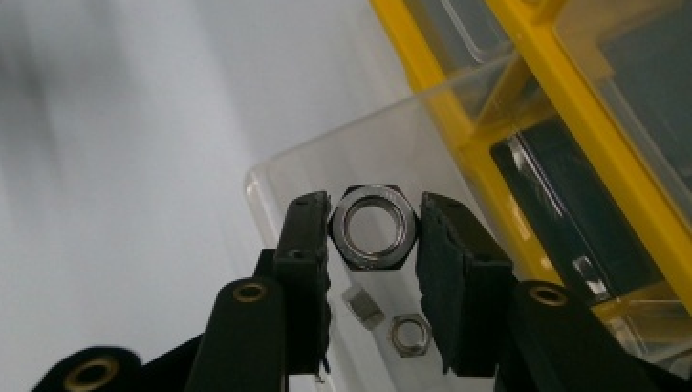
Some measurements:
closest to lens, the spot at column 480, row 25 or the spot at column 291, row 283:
The spot at column 291, row 283
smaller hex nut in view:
True
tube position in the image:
No tube in this image
